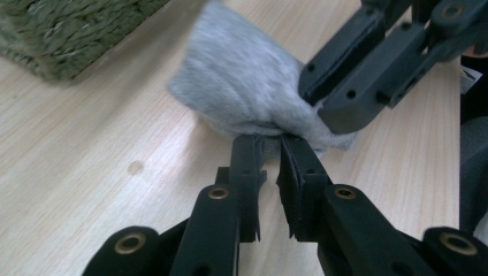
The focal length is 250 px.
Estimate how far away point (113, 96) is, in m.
0.117
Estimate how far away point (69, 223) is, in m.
0.091
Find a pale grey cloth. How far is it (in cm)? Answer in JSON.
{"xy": [234, 83], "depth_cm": 8.1}
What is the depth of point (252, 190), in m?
0.068
